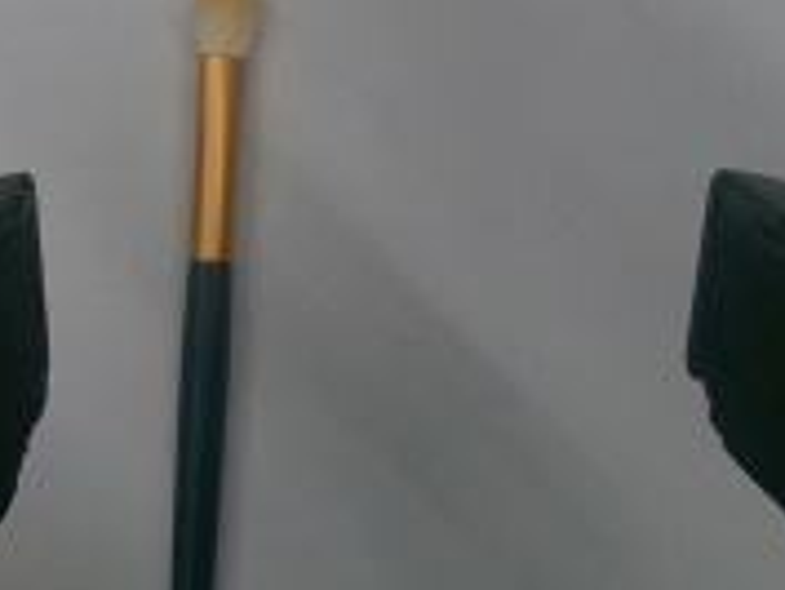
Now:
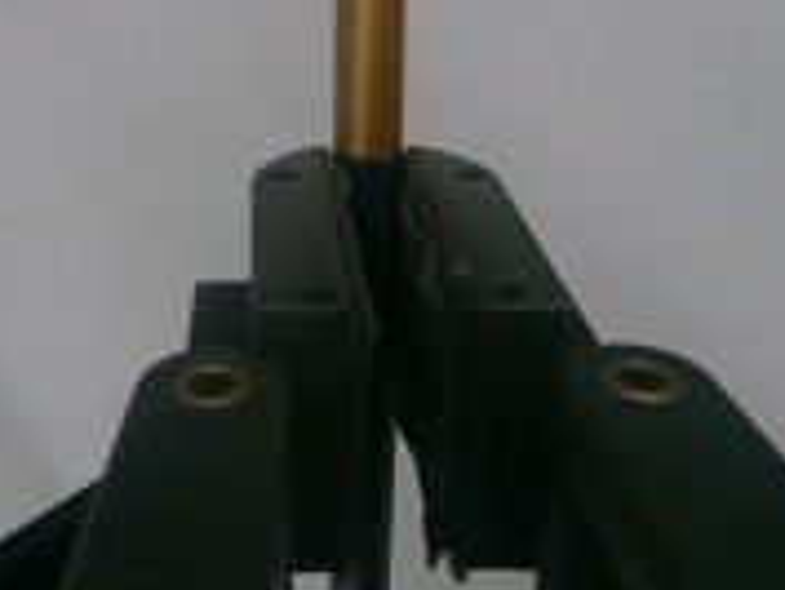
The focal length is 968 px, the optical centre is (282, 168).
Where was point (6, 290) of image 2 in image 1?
out of view
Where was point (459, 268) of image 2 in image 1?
on the gripper
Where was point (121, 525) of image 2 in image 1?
on the gripper
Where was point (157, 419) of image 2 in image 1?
on the gripper
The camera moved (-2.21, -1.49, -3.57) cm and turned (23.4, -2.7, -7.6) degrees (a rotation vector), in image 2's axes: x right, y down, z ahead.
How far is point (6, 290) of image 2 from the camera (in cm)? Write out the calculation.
Same point in image 1: out of view, so can't triangulate
Depth by eye ≈ 22.1 cm
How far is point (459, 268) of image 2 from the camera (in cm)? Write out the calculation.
Same point in image 1: it moves with the camera, so can't triangulate
Depth by eye ≈ 7.5 cm
